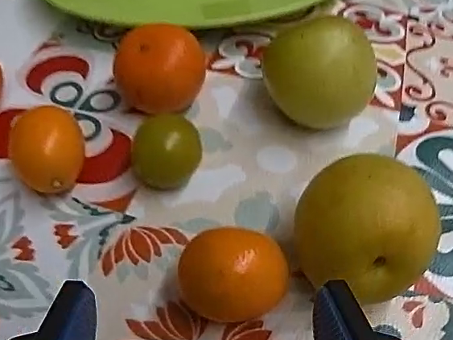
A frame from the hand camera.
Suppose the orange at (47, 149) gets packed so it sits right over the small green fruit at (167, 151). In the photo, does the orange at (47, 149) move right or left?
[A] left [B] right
[B] right
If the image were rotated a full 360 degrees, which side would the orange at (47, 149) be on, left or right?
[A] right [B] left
[B] left
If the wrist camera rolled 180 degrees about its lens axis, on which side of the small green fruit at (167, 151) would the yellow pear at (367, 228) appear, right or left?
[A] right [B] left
[B] left
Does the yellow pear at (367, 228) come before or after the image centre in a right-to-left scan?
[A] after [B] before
[B] before
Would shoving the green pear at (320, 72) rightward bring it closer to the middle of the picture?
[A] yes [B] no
[B] no
